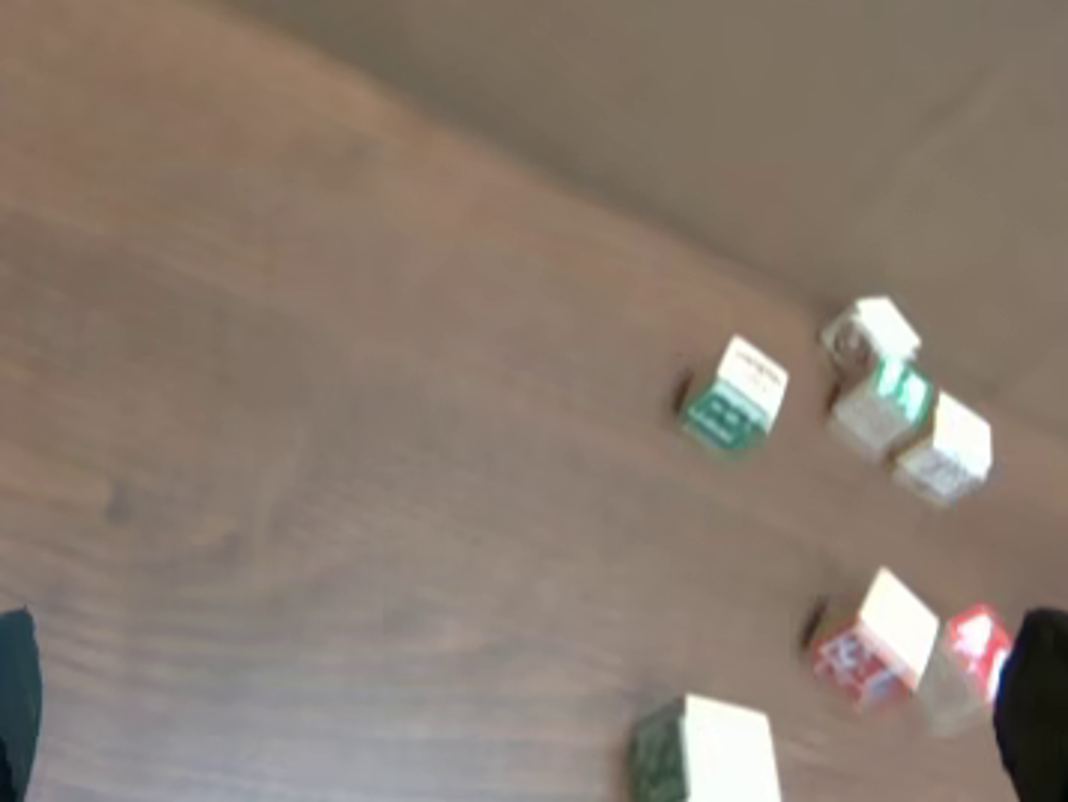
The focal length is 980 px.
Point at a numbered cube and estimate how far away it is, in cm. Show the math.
Position in the image: (875, 641)
Edge pixels: (835, 687), (919, 603)
Size in pixels = √((919 - 835)² + (687 - 603)²) = 119 px
Physical size ≈ 4.4 cm
Distance = focal length × physical size / size in pixels = 980 × 4.4 / 119 = 36.2 cm
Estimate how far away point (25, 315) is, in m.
0.31
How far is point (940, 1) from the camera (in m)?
0.41
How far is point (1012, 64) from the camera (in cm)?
42.1
